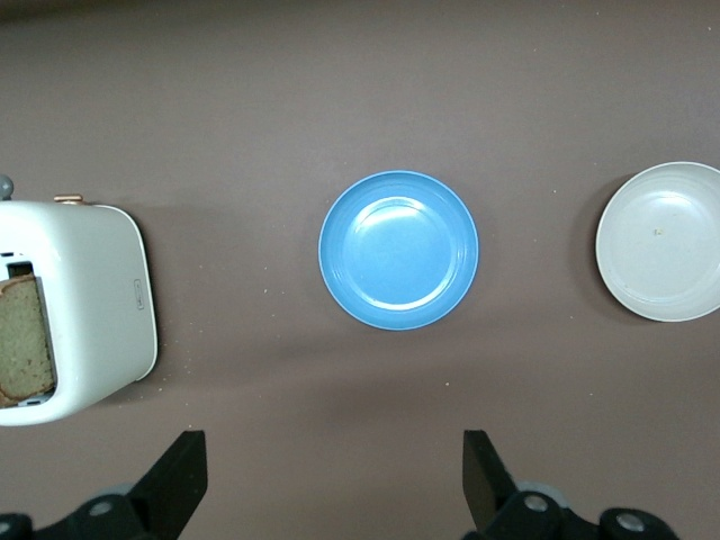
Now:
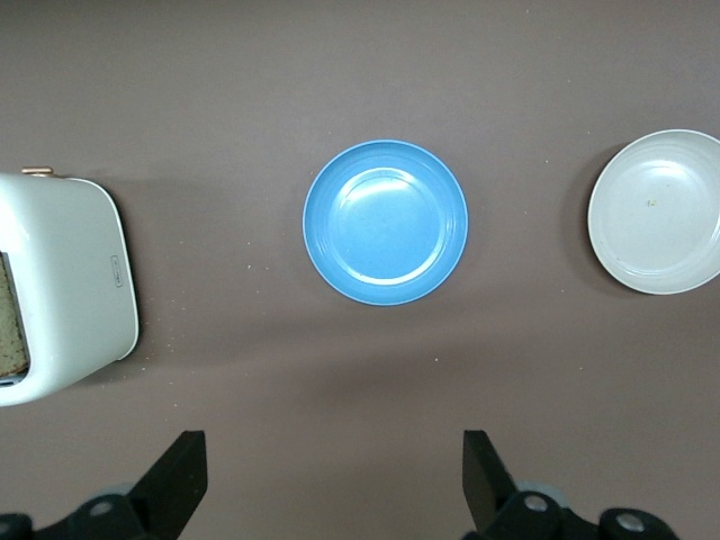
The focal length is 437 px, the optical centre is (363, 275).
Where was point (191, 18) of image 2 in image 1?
[217, 56]
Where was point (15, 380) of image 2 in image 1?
[42, 399]
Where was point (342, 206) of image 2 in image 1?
[356, 233]
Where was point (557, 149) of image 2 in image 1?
[565, 179]
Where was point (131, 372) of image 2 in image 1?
[147, 393]
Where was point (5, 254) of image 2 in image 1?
[38, 278]
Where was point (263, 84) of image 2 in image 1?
[283, 118]
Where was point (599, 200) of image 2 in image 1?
[606, 229]
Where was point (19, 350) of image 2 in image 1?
[47, 370]
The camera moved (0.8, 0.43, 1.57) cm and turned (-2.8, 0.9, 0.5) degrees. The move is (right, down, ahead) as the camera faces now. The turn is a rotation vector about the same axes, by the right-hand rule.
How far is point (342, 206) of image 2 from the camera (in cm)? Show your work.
Match in image 1: (356, 233)
Lens distortion: small
With the camera's turn undone = (356, 233) rotated by (2.8, -0.9, -0.5) degrees = (349, 211)
Disparity in x = 349 - 342 = 7 px, too small to triangulate
Depth ~ 53.8 cm
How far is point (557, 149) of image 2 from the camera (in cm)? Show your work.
Match in image 1: (565, 179)
Lens distortion: small
With the camera's turn undone = (565, 179) rotated by (2.8, -0.9, -0.5) degrees = (558, 155)
Disparity in y = 155 - 149 = 6 px, too small to triangulate
Depth ~ 53.5 cm
